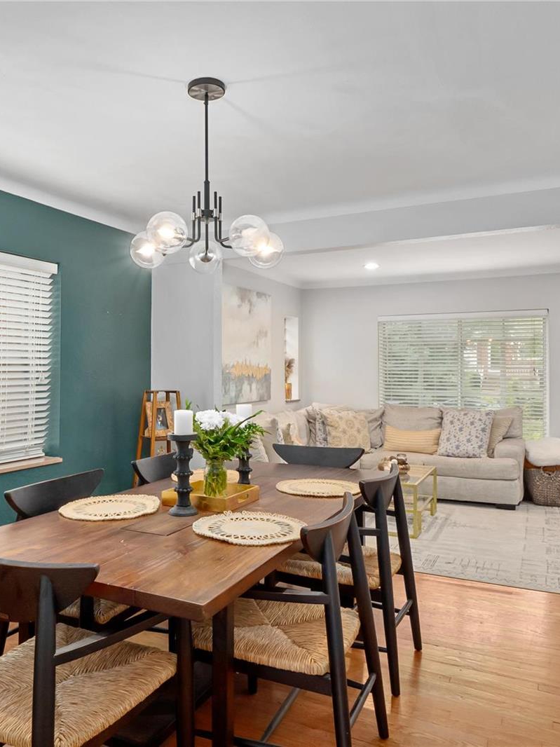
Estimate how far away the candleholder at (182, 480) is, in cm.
220.3
